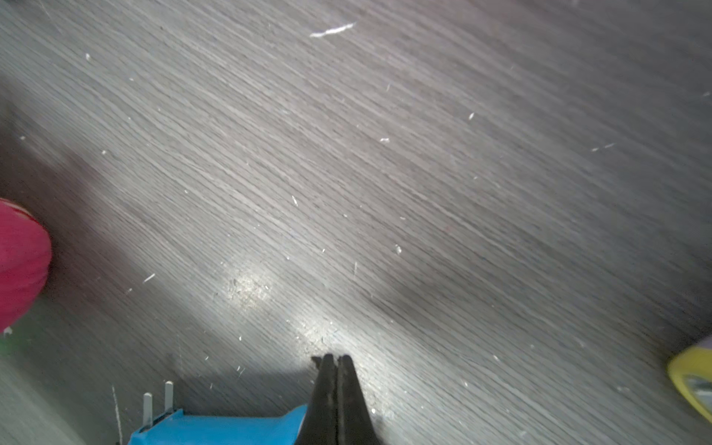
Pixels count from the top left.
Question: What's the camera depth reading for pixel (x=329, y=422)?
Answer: 2.5 inches

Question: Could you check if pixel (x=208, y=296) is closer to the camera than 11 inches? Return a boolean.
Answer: true

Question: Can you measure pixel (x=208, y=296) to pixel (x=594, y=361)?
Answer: 7.8 inches

